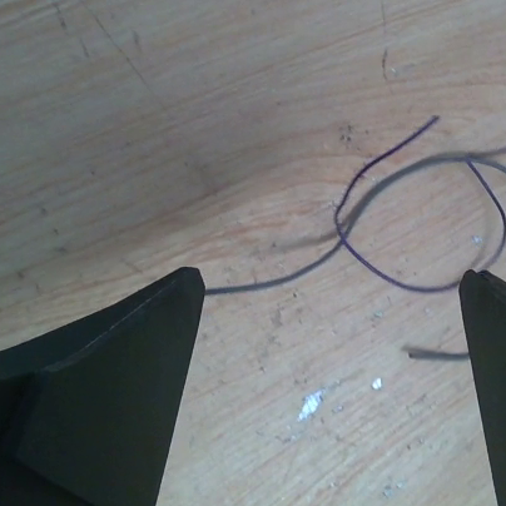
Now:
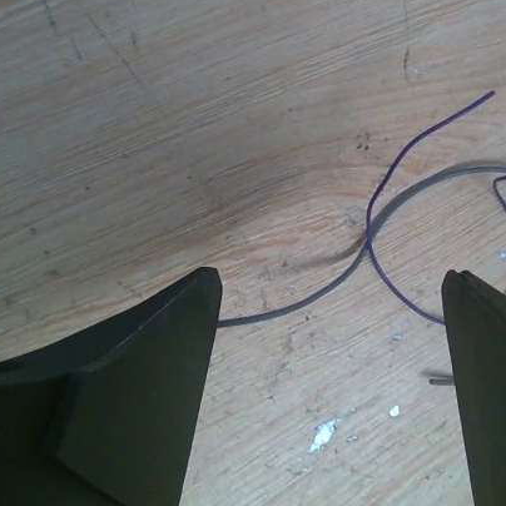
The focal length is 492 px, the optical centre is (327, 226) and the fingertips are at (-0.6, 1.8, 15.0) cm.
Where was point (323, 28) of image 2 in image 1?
[308, 30]
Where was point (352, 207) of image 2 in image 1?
[335, 193]
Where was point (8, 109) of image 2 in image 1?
[21, 100]
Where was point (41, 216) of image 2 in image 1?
[51, 197]
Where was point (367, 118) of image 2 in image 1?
[349, 112]
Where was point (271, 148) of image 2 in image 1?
[261, 138]
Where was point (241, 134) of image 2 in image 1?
[233, 125]
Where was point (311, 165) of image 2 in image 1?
[297, 154]
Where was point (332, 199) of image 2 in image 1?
[317, 186]
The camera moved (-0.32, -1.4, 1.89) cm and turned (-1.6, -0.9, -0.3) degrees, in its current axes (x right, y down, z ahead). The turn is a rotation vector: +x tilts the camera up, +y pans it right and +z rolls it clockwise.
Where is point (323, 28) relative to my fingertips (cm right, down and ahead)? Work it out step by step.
Match in image 1: (308, 30)
Lens distortion: small
With the camera's turn undone = (308, 30) rotated by (1.6, 0.9, 0.3) degrees = (317, 14)
Parallax in y = 14 - 28 = -14 px
Pixels from centre = 14 - 226 = -212 px
Depth = (focal length × move down - pixels from centre × move ahead) / parallax = (492 × (-1.4) - (-212) × 1.89) / (-14) = (-688.8 - (-400.68)) / (-14) = -288.12 / (-14) = 20.6 cm
Right of the camera = (x - centre x) × depth / focal length = (323 - 327) × 20.6 / 492 = -0.2 cm
Down from the camera = (y - centre y) × depth / focal length = (28 - 226) × 20.6 / 492 = -8.3 cm
Offset = (right, down, depth) - fingertips = (-0.2, -8.3, 20.6) - (-0.6, 1.8, 15.0) = (0.4, -10.1, 5.6) cm
Is that point where the fingertips would close? no
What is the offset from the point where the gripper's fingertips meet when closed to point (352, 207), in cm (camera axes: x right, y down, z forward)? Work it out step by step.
Match in image 1: (335, 193)
Lens distortion: small
With the camera's turn undone = (335, 193) rotated by (1.6, 0.9, 0.3) degrees = (343, 179)
Parallax in y = 179 - 207 = -28 px
Pixels from centre = 179 - 226 = -47 px
Depth = (focal length × move down - pixels from centre × move ahead) / parallax = (492 × (-1.4) - (-47) × 1.89) / (-28) = (-688.8 - (-88.83)) / (-28) = -599.97 / (-28) = 21.4 cm
Right of the camera = (x - centre x) × depth / focal length = (352 - 327) × 21.4 / 492 = 1.1 cm
Down from the camera = (y - centre y) × depth / focal length = (207 - 226) × 21.4 / 492 = -0.8 cm
Offset = (right, down, depth) - fingertips = (1.1, -0.8, 21.4) - (-0.6, 1.8, 15.0) = (1.7, -2.6, 6.4) cm
Is that point where the fingertips would close? no
